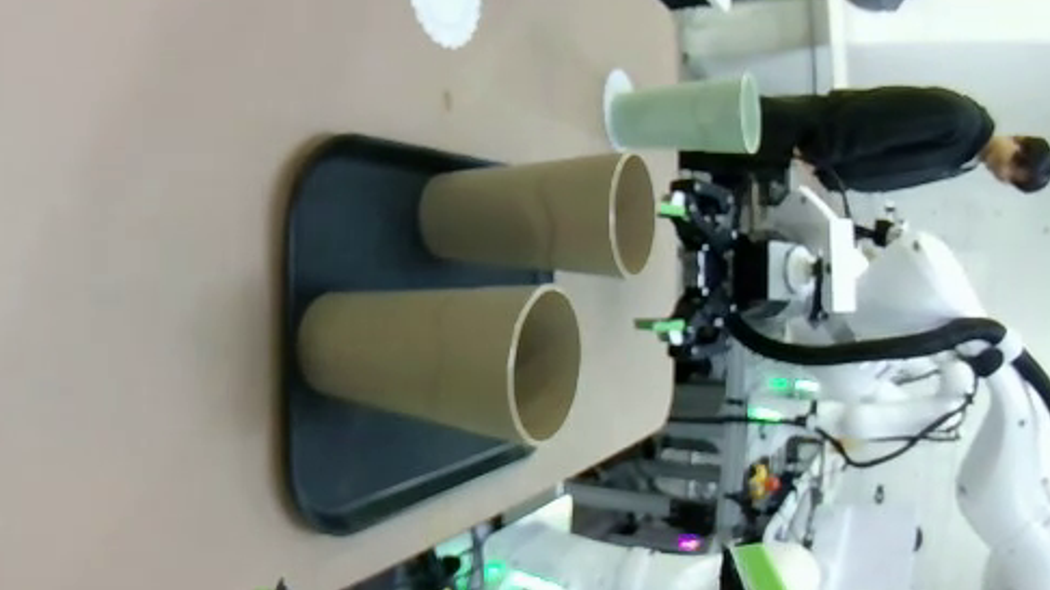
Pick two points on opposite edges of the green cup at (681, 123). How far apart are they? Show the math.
Actual span ≈ 7.4 cm
Opposite edges: (680, 150), (684, 83)
Span in pixels = √((684 − 680)² + (150 − 83)²) = 67 px
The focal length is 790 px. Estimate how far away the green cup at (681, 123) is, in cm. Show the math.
Distance from the camera = focal length × actual span / span in pixels = 790 × 7.4 / 67 = 87.3 cm
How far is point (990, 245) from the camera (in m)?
3.773
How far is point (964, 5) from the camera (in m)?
2.966
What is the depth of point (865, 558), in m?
2.074
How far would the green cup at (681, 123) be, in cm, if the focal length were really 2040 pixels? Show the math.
Distance from the camera = focal length × actual span / span in pixels = 2040 × 7.4 / 67 = 225.3 cm
